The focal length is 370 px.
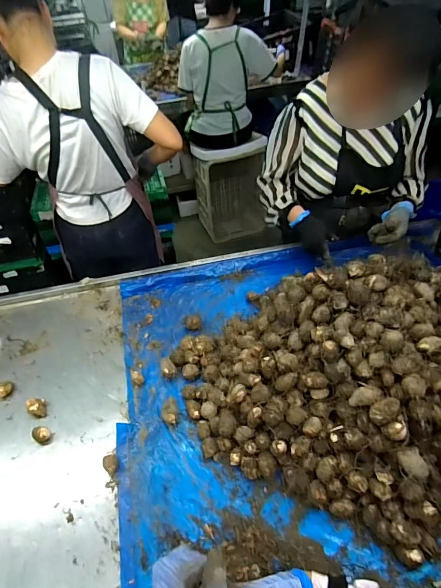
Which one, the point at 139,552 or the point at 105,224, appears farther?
the point at 105,224

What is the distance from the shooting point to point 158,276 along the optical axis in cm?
115.1

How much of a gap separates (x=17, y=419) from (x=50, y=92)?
34.26 inches

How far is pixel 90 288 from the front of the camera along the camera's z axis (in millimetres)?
1148

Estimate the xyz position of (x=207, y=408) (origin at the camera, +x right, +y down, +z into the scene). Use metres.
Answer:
(-0.031, 0.254, 0.789)

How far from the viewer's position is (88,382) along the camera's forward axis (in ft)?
2.961

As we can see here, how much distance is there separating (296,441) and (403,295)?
1.151ft

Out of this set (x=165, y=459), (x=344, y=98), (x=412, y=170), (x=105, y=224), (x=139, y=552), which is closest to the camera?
(x=139, y=552)

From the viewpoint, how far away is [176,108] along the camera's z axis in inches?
96.07

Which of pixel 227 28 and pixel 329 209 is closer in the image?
pixel 329 209

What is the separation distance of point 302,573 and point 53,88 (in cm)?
120.7

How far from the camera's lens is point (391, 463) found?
0.654 meters

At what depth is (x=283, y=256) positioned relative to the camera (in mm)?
1190

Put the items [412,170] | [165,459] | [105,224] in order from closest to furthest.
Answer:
[165,459], [412,170], [105,224]

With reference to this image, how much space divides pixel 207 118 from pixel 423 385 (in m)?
1.950

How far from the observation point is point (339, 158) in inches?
42.48

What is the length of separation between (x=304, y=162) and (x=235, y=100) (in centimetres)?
122.3

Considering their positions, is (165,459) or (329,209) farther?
(329,209)

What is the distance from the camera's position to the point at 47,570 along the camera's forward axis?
0.604 meters

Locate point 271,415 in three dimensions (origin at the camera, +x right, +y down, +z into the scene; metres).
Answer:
(0.098, 0.240, 0.709)

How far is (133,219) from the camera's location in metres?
1.355

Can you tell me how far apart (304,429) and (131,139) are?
111.1 cm

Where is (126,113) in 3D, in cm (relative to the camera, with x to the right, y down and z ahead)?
(-27.6, -51.7, 108.8)
